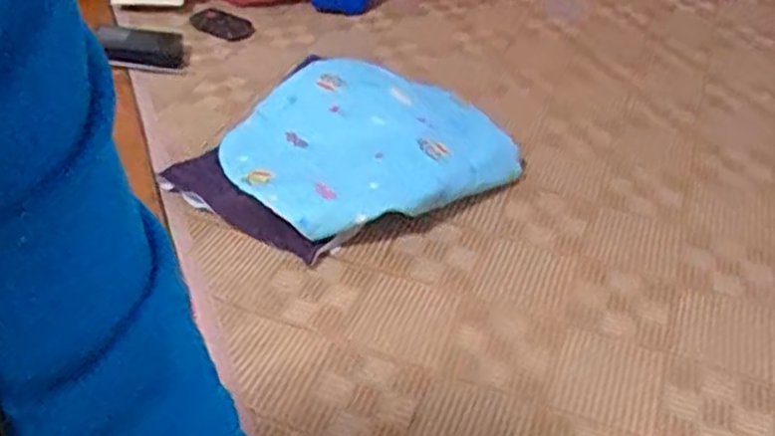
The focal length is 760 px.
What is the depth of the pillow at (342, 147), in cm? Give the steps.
Endpoints: (160, 181), (522, 163)
True size ~ 46.3 cm
Apparent size = sqrt((522 - 160)**2 + (181 - 163)**2) = 362 px
Depth = focal length * true size / apparent size = 760 * 46.3 / 362 = 97.2 cm
